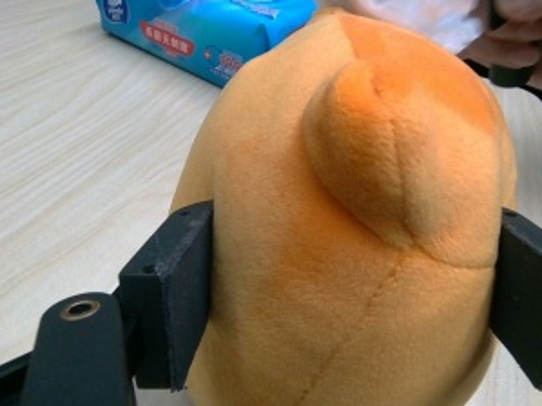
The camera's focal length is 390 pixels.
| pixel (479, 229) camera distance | 7.0cm |
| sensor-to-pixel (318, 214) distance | 7.1cm |
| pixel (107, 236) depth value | 20.6cm |
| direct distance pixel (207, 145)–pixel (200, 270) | 2.9cm |
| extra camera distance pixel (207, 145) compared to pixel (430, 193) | 2.6cm |
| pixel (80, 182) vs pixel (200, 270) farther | pixel (80, 182) |
